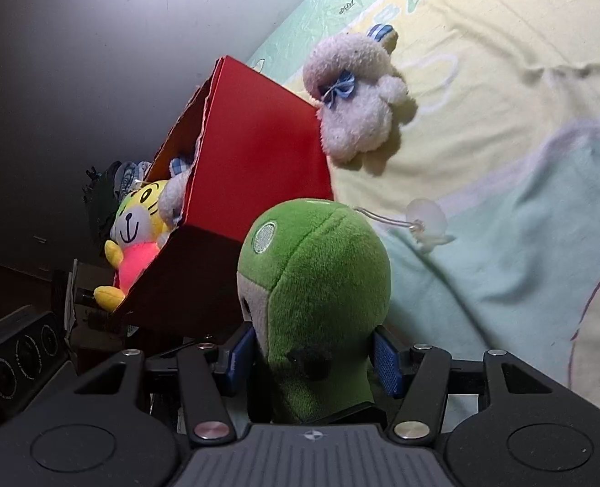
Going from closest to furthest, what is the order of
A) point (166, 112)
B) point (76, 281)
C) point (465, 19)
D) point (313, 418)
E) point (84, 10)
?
1. point (313, 418)
2. point (465, 19)
3. point (84, 10)
4. point (166, 112)
5. point (76, 281)

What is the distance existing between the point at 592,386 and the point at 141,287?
0.325 metres

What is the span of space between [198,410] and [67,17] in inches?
34.71

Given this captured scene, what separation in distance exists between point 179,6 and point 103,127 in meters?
0.473

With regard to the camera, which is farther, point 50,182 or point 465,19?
point 50,182

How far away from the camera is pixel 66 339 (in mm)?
1112

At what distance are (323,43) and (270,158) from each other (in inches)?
4.40

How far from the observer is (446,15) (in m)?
0.239

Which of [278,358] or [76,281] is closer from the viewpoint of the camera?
[278,358]

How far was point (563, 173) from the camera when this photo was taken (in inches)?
5.52

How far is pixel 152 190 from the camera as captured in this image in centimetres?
39.2

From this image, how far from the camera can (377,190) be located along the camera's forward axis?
0.254m

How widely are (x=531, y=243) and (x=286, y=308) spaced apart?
13.1 centimetres

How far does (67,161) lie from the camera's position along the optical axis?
3.194 ft

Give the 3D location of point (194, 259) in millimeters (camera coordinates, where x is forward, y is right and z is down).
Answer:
(233, -74, 11)

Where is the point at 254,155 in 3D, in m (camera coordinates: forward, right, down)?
(0.253, -0.035, -0.067)

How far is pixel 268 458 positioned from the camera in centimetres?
5.0

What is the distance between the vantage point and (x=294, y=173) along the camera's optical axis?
0.278 metres

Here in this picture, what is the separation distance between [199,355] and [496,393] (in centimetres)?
7.8

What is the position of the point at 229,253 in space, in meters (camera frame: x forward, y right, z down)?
(0.227, -0.047, 0.006)

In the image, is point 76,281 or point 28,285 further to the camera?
point 28,285

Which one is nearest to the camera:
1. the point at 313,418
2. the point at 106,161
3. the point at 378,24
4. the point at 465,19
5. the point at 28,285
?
the point at 313,418

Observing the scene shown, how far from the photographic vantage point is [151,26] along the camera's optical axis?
1.933 ft
